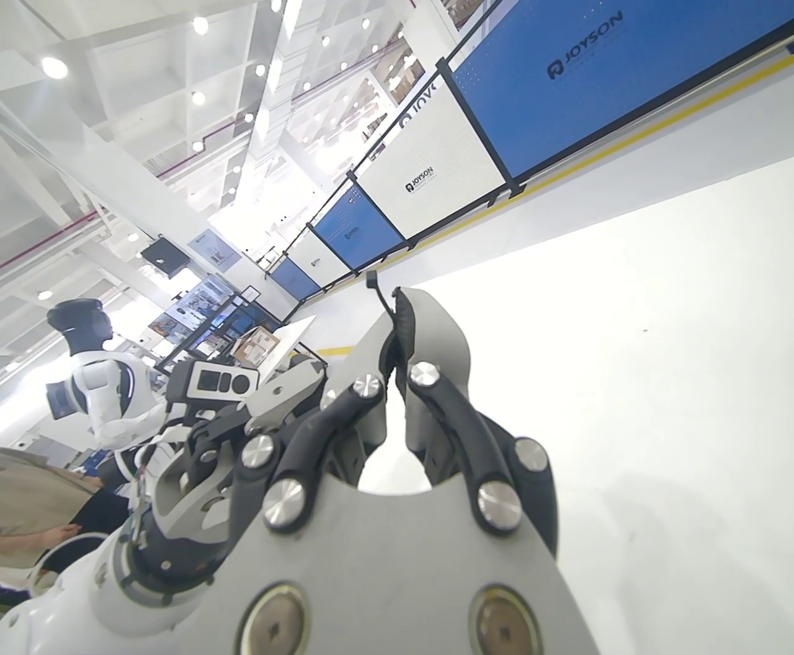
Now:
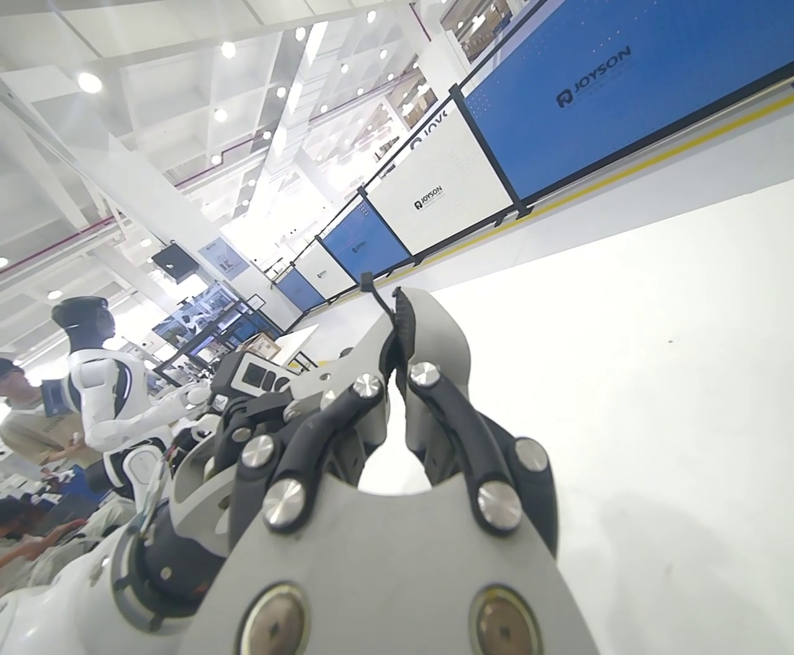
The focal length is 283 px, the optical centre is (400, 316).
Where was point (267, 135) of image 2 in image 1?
[248, 118]
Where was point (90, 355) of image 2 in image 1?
[90, 357]
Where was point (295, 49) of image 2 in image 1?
[272, 22]
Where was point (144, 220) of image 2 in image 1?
[129, 214]
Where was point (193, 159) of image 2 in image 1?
[174, 146]
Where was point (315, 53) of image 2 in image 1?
[293, 26]
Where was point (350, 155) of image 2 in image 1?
[337, 135]
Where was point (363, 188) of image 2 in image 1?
[353, 172]
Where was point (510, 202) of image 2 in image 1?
[502, 181]
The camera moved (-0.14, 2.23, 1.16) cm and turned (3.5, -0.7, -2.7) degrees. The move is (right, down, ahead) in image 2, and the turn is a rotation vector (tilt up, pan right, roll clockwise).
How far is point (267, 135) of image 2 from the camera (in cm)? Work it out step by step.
In image 1: (248, 118)
Lens distortion: small
With the camera's turn undone = (248, 118) rotated by (-3.5, 0.7, 2.7) degrees = (267, 137)
Disparity in y = 137 - 135 = 2 px, too small to triangulate
Depth by eye ≈ 547.2 cm
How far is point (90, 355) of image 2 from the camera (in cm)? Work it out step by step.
In image 1: (90, 357)
Lens distortion: too large to triangulate
Depth by eye ≈ 125.1 cm
